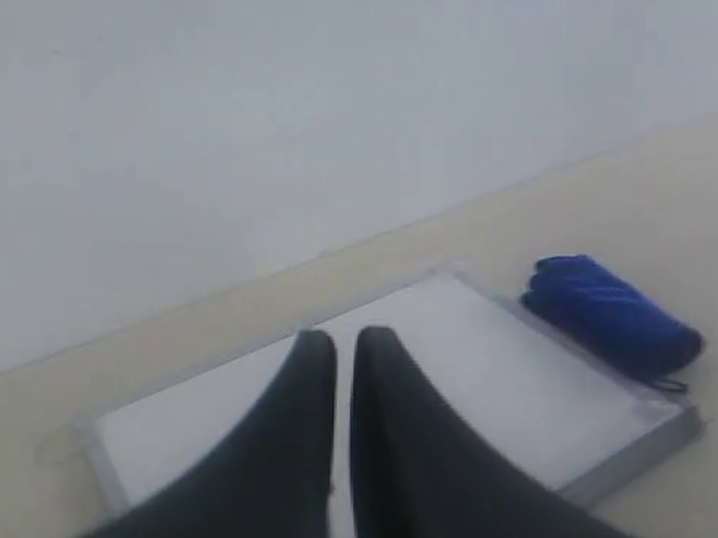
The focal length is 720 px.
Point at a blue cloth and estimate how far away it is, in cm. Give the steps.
Location: (612, 315)
Endpoints: (535, 267), (682, 367)
Size in pixels = √((682 − 535)² + (367 − 267)²) = 178 px
Physical size ≈ 16.1 cm
Depth = focal length × physical size ÷ size in pixels = 720 × 16.1 ÷ 178 = 65.1 cm
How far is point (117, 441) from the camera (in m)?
0.599
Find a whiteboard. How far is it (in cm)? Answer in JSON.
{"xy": [498, 389], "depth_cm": 61.0}
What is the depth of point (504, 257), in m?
0.795
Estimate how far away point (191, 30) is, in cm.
65.3
